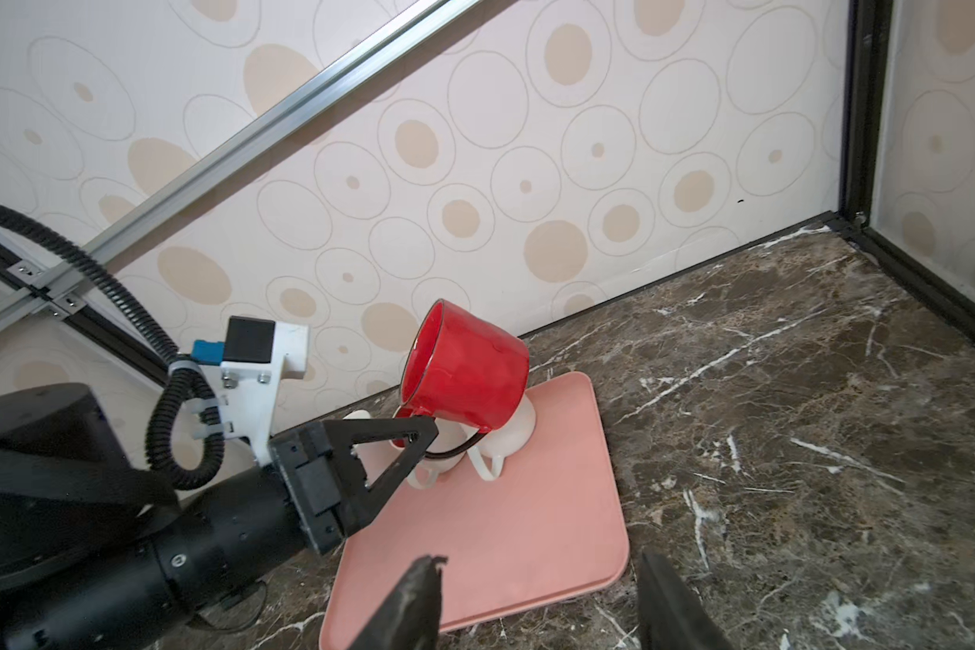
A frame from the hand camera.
### A time-of-flight sensor at the camera times light round trips. Which gives the shorter round trip: the white mug seen at x=509, y=441 or the red mug seen at x=466, y=370?
the red mug

### Comparing closeness to the camera, which of these claims is accurate: the white mug seen at x=509, y=441 is nearer or the red mug seen at x=466, y=370 is nearer?
the red mug is nearer

